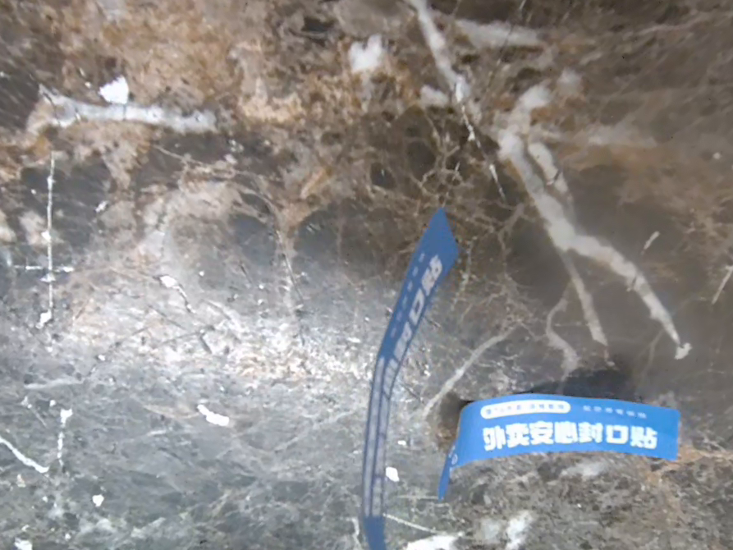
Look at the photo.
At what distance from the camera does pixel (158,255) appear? Roughly 15.3 centimetres.
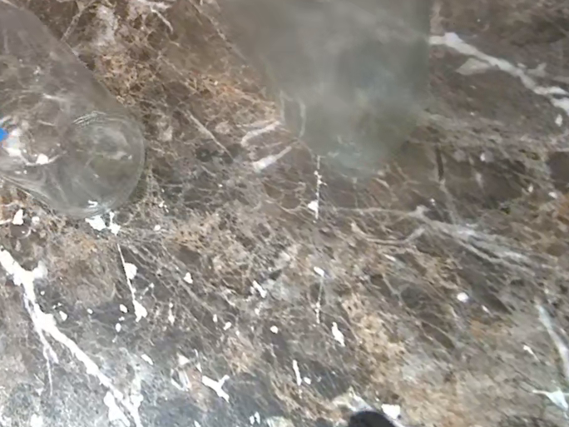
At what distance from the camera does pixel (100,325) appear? Roughly 33.2 centimetres.
